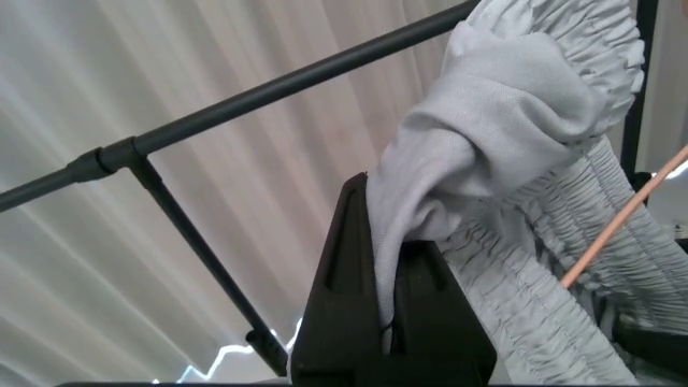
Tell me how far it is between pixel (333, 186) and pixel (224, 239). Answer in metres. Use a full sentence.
Pixel (333, 186) and pixel (224, 239) sit about 0.435 m from each other.
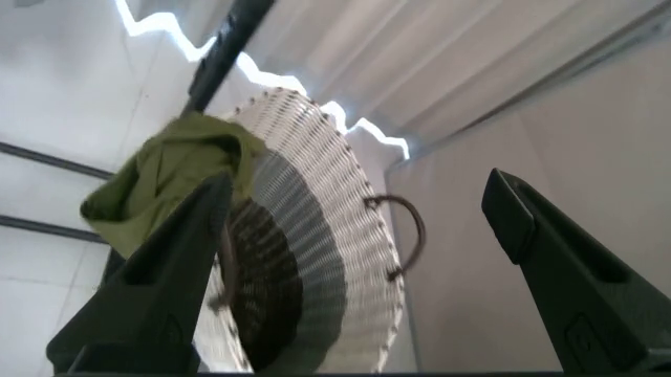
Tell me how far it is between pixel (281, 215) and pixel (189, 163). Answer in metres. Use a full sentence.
Pixel (281, 215) and pixel (189, 163) sit about 0.439 m from each other.
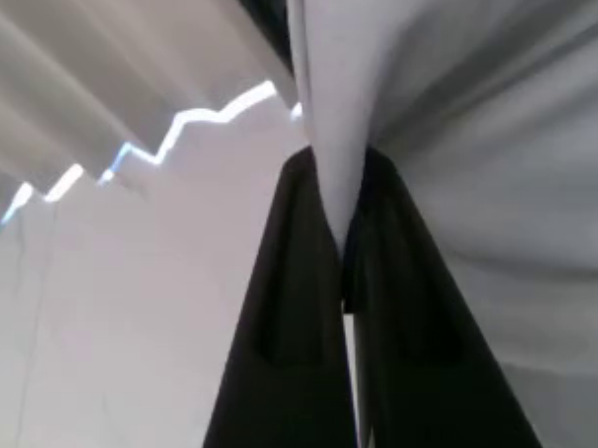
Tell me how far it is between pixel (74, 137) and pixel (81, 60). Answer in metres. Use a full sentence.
Pixel (74, 137) and pixel (81, 60) sit about 0.225 m from each other.
